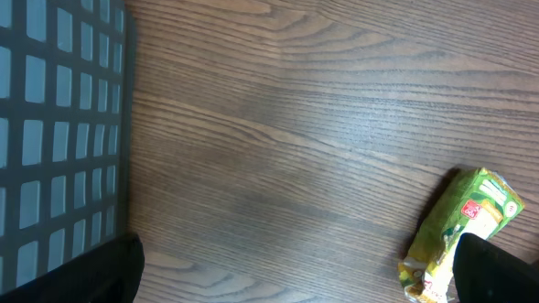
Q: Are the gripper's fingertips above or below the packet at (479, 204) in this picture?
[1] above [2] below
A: 2
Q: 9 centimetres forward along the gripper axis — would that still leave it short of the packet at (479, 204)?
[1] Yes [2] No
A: 1
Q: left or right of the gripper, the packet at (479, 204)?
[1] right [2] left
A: 1
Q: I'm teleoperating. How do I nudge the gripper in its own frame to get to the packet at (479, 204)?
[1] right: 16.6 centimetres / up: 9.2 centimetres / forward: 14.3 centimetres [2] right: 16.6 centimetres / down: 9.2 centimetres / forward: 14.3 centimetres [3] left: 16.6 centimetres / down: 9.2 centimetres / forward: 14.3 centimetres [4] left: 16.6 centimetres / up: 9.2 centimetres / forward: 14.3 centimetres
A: 2
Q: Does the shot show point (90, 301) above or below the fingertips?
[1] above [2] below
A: 2
